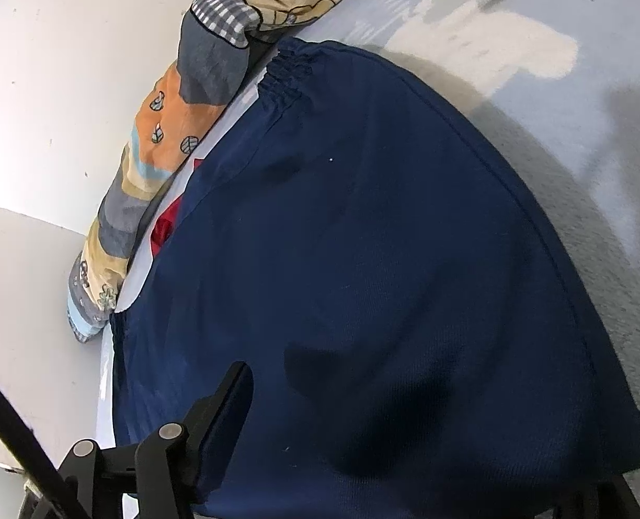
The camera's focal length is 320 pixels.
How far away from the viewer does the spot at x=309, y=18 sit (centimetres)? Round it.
33 cm.
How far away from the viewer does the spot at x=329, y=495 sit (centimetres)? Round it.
10 cm.
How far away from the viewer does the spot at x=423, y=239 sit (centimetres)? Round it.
10 cm.
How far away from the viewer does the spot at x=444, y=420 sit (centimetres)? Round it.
8 cm.
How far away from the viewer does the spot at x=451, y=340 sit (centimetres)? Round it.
9 cm.
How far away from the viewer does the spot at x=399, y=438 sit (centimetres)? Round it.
9 cm.
